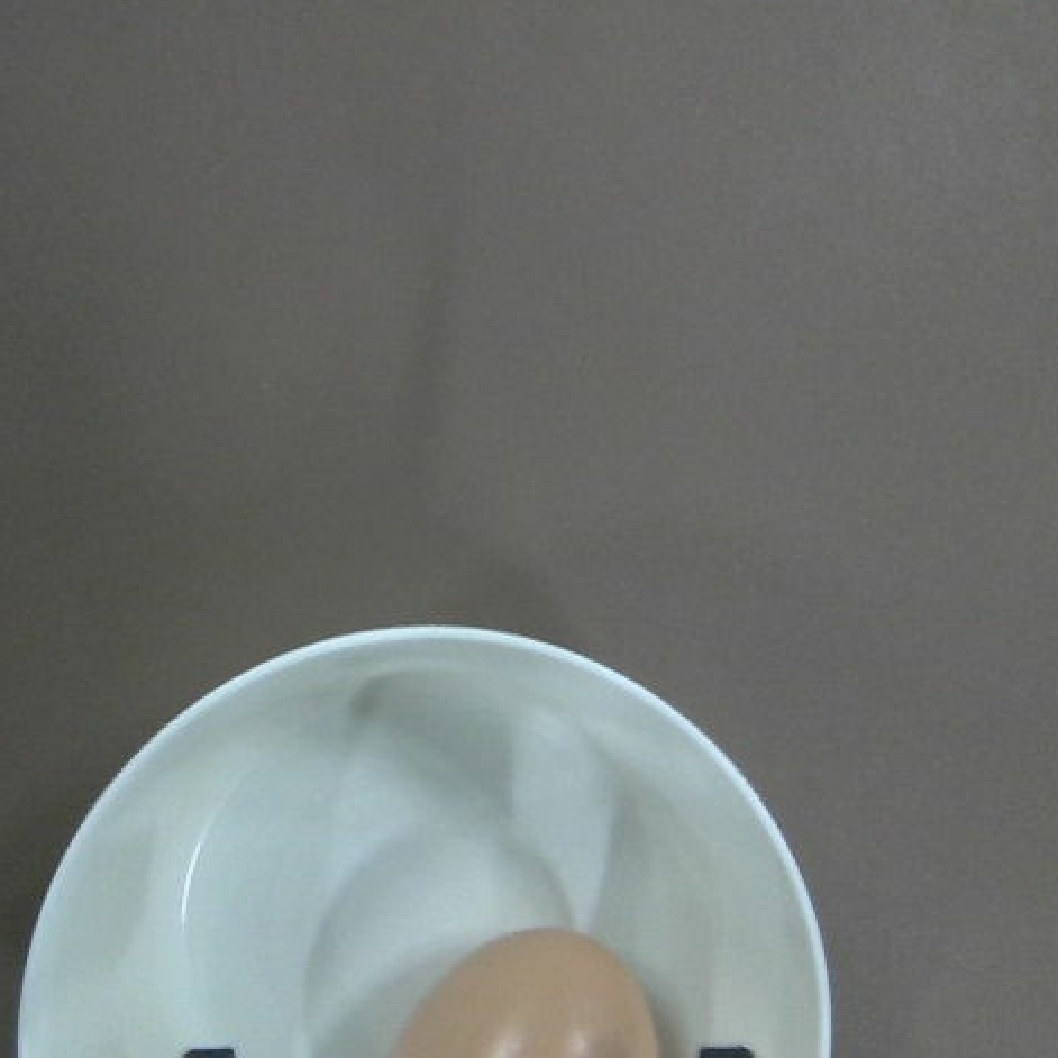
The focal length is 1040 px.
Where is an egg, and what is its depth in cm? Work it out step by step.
Pixel: (542, 991)
Edges: (430, 992), (643, 992)
Apparent size = 643 − 430 = 213 px
True size ≈ 3.8 cm
Distance = focal length × true size ÷ apparent size = 1040 × 3.8 ÷ 213 = 18.6 cm
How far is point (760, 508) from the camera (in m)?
0.199
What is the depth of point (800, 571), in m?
0.200
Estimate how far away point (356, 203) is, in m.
0.196
